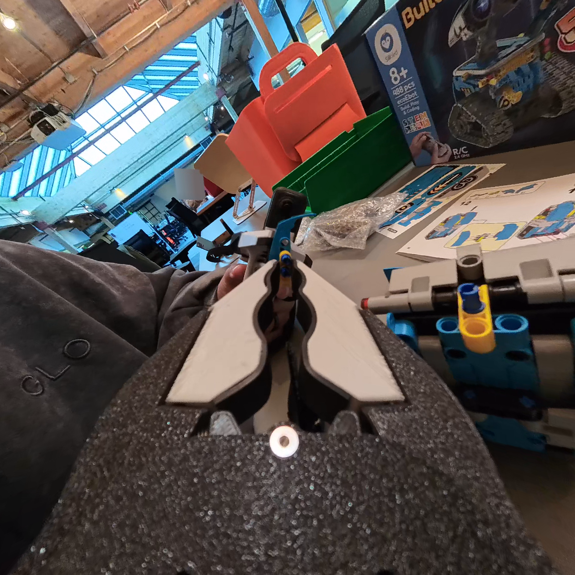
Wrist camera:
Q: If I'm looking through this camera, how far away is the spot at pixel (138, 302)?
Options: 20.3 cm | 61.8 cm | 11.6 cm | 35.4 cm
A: 35.4 cm
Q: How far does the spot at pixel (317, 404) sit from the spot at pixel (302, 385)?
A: 0.8 cm
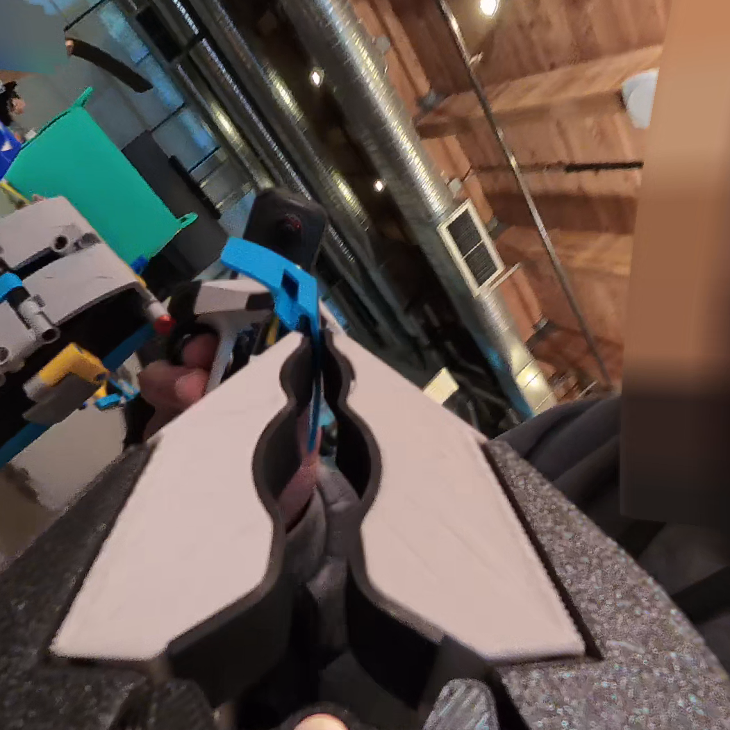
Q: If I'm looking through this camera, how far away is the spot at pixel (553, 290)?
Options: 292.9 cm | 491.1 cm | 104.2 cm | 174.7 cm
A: 491.1 cm
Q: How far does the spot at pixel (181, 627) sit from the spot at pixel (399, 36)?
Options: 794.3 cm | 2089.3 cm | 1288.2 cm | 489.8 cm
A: 489.8 cm
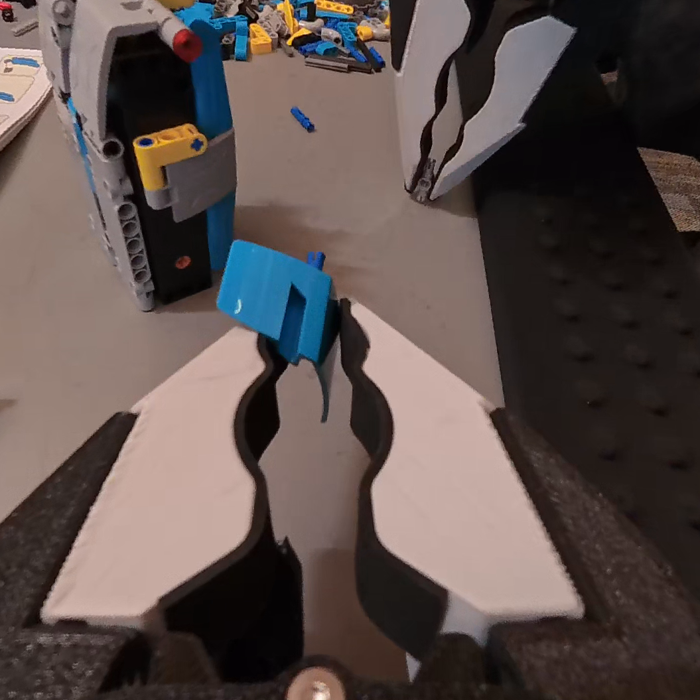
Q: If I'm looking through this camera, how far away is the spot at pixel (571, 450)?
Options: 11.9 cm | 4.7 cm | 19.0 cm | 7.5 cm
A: 19.0 cm
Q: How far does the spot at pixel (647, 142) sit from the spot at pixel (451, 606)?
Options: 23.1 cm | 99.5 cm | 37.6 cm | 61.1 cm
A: 37.6 cm
